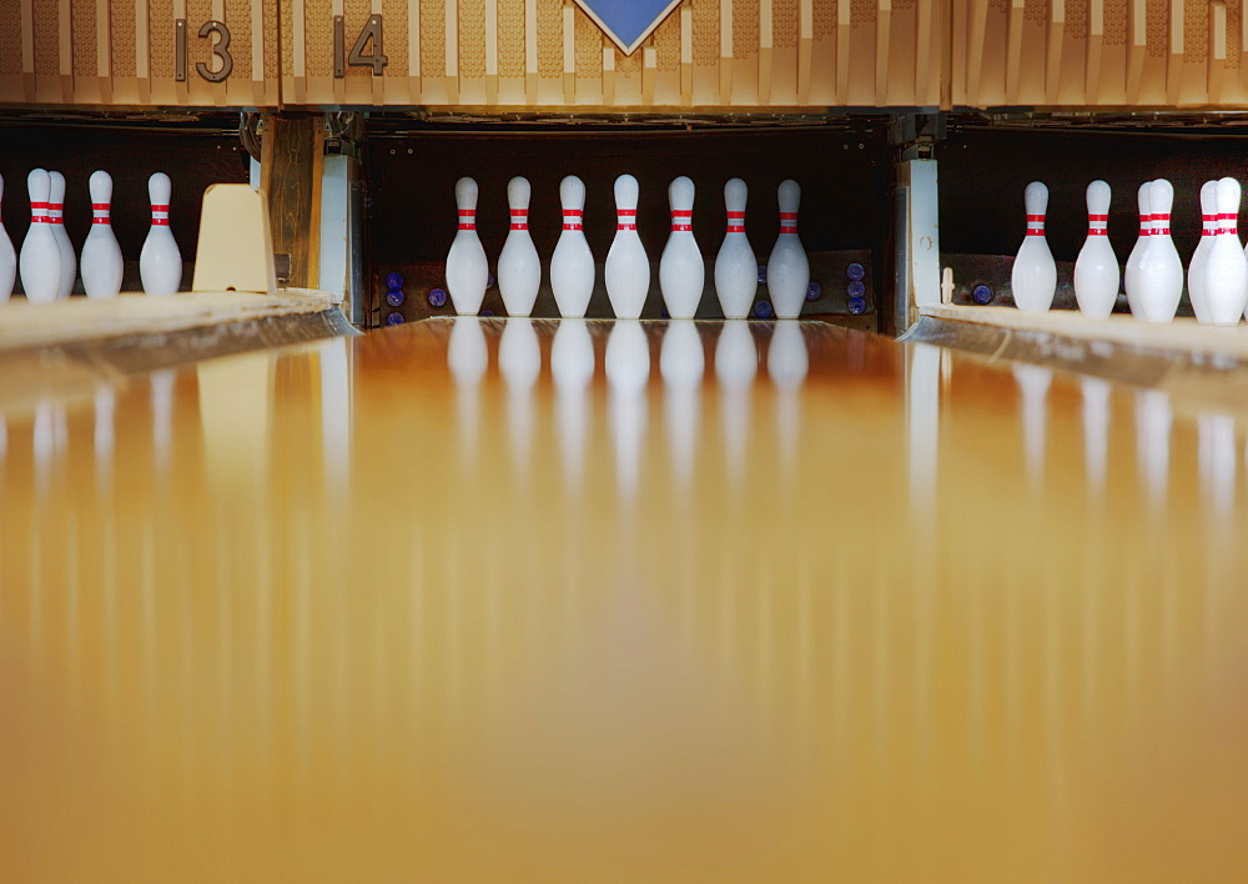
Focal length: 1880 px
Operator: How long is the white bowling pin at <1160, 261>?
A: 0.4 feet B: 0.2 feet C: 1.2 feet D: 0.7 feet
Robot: C
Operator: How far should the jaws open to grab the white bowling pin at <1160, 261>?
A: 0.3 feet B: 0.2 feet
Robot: A
